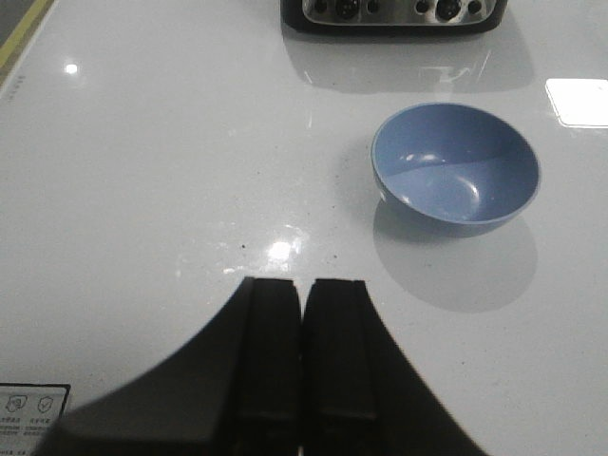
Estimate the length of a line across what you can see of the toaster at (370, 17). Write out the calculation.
Real size: about 25.5 cm
Edges: (282, 17), (502, 17)
Size in pixels = 502 - 282 = 220 px
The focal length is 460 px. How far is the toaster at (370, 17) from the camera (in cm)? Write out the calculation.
Distance from the camera = focal length * real size / size in pixels = 460 * 25.5 / 220 = 53.3 cm
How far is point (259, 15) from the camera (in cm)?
60.5
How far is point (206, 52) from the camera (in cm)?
55.8
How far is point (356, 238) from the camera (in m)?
0.403
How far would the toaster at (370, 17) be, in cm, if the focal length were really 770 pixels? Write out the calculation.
Distance from the camera = focal length * real size / size in pixels = 770 * 25.5 / 220 = 89.2 cm
